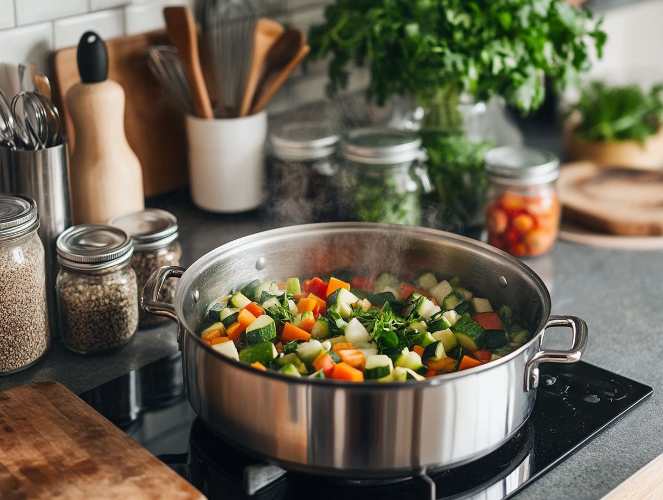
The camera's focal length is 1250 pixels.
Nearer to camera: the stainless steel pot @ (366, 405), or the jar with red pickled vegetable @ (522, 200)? stainless steel pot
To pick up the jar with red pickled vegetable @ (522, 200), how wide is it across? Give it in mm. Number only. 91
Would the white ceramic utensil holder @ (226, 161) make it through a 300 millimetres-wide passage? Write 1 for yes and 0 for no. 1
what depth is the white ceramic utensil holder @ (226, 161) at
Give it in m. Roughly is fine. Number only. 1.61
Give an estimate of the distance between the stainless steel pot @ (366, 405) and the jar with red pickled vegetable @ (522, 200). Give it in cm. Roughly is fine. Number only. 57
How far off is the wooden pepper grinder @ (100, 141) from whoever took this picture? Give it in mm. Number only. 1421
